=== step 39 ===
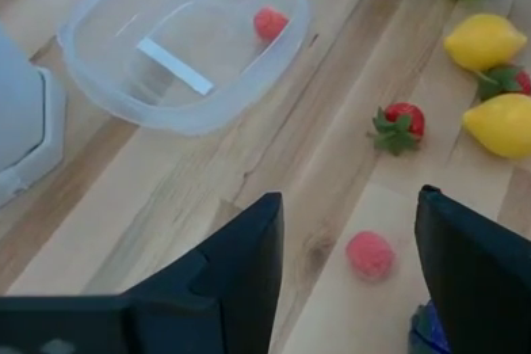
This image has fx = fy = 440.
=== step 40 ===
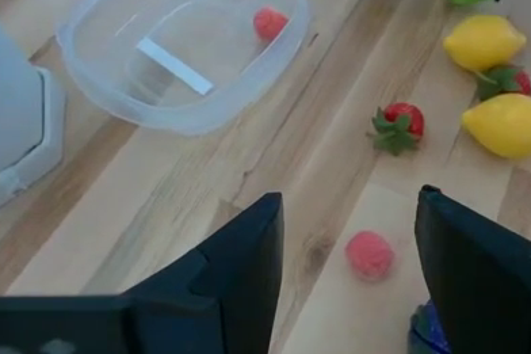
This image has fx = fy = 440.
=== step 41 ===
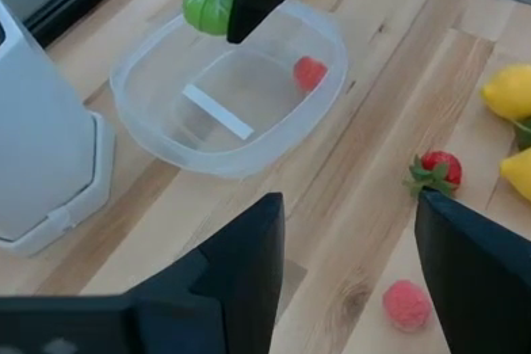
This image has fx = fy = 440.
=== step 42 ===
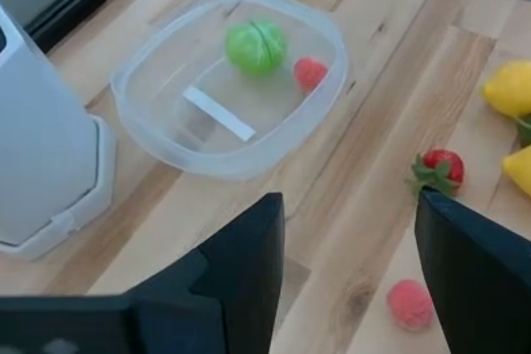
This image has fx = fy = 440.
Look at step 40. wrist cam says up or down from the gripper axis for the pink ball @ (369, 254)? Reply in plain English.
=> Needs to go down.
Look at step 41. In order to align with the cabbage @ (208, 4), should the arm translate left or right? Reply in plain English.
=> Pretty sure it's left.
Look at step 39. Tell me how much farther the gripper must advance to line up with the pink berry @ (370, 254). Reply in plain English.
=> About 127 mm.
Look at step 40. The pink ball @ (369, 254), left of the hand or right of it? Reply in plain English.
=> Right, judging by the image.
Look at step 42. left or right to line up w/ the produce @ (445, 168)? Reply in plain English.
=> I'm going with right.
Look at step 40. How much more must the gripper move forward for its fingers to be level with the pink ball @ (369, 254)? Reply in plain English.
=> Around 128 mm to go.
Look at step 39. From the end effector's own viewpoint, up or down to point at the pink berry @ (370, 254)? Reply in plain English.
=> Shift down, then it points at the pink berry @ (370, 254).
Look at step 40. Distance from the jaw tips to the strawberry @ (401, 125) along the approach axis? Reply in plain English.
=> Roughly 183 mm ahead of the tips.
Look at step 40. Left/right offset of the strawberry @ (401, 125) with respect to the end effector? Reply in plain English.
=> 53 mm right, more or less.
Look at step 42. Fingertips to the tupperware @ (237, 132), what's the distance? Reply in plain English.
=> Something like 263 mm.
